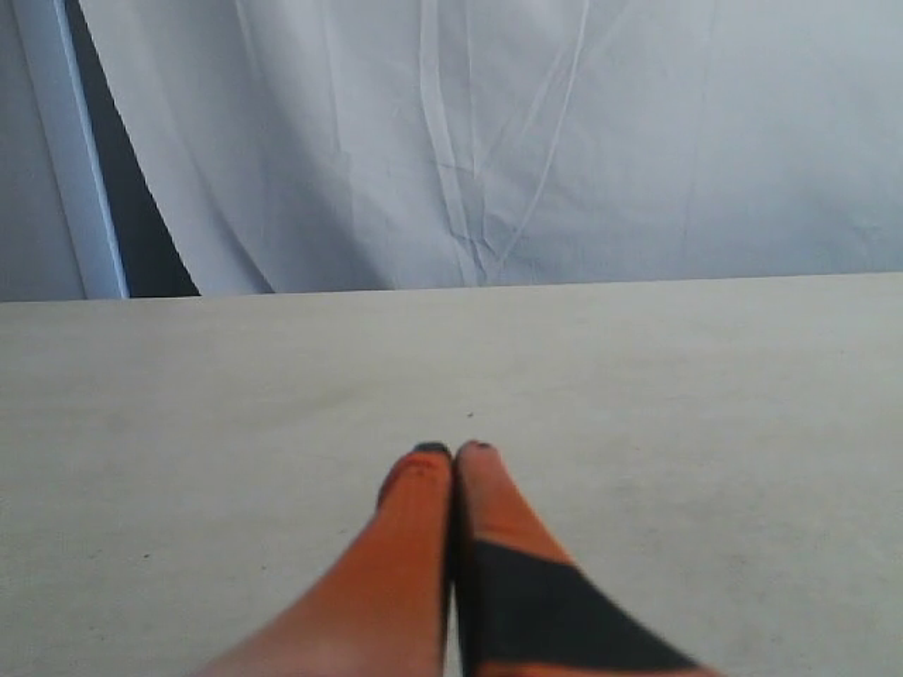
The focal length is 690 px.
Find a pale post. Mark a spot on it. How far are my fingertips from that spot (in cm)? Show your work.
Where the fingertips would meet: at (460, 492), depth ≈ 12.0 cm
Pale post: at (78, 157), depth ≈ 78.1 cm
Forward = object depth − fingertip depth = 78.1 − 12.0 = 66.1 cm
Right of the fingertips ≈ -41.6 cm
Down from the fingertips ≈ -19.9 cm
Straight-line distance = √(forward² + right² + down²) = √(66.1² + (-41.6)² + (-19.9)²) = 80.6 cm
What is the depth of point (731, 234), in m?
0.83
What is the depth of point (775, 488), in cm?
42.8
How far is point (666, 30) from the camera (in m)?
0.73
